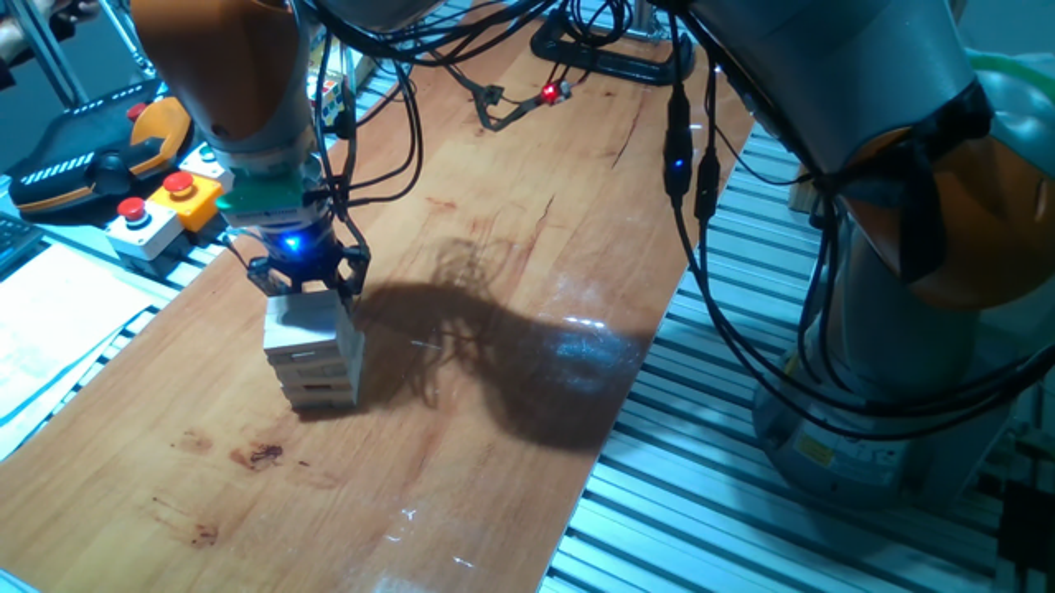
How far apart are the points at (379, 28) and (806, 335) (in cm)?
47.0
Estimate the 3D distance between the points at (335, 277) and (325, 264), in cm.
3.1
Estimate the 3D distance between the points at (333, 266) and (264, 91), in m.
0.254
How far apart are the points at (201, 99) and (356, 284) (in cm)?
29.5
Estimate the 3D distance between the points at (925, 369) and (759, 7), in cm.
36.0
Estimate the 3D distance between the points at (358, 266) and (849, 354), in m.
0.528
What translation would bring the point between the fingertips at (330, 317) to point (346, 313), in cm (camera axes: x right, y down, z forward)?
2.4, -0.4, -1.5
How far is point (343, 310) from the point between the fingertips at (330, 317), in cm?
3.1
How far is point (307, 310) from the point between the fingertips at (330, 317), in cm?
3.5
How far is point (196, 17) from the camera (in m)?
0.602
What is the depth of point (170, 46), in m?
0.619
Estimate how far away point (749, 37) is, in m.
0.493
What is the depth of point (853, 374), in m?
0.676
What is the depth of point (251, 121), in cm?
67.8
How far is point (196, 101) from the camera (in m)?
0.658
